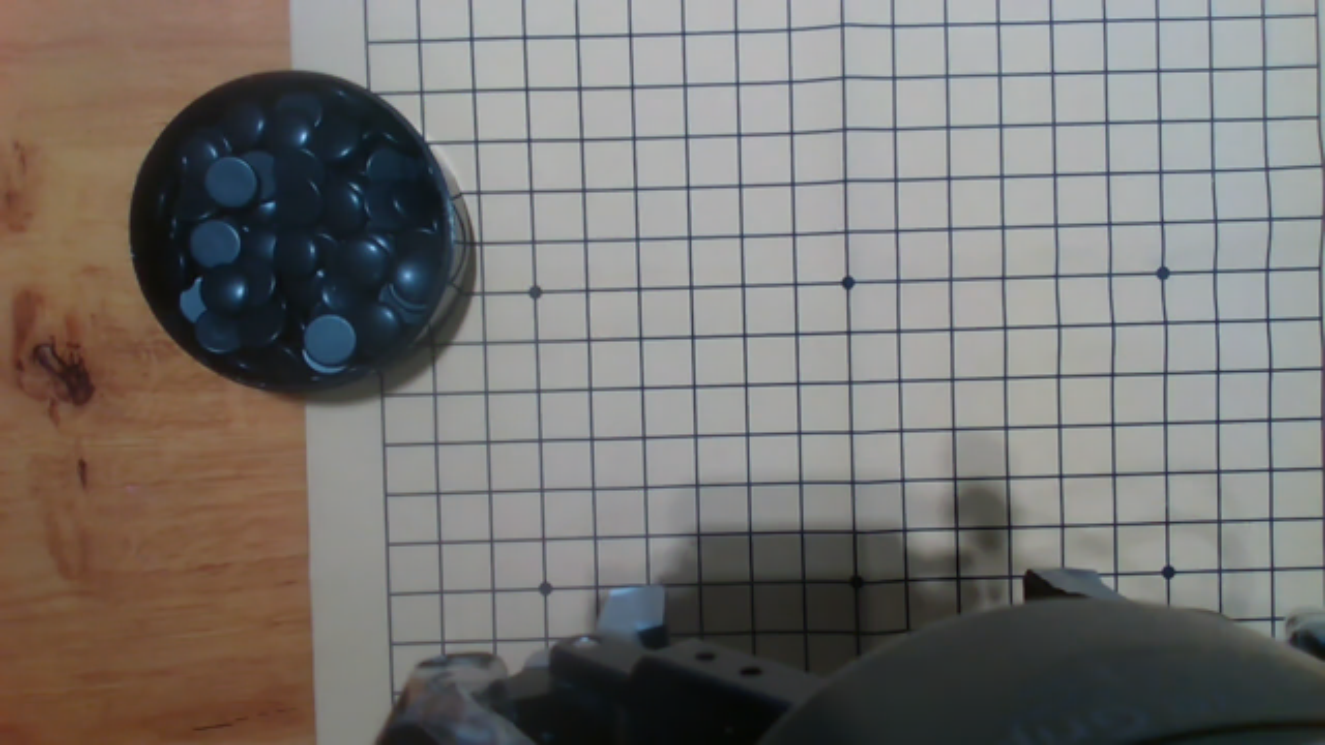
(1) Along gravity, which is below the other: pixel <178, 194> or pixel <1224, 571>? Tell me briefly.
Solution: Pixel <1224, 571> is lower.
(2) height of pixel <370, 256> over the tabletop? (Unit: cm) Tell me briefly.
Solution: Its height is 3.8 cm.
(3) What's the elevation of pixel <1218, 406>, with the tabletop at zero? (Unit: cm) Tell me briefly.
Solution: It's 0.0 cm up.
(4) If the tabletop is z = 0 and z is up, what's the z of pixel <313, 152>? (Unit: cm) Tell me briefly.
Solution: It's 3.7 cm up.
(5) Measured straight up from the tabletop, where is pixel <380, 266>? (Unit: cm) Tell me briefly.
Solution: Its height is 3.8 cm.
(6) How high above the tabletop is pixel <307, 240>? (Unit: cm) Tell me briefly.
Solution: Its height is 3.8 cm.
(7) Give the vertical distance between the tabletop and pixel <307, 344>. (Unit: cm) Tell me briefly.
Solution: Its height is 4.3 cm.
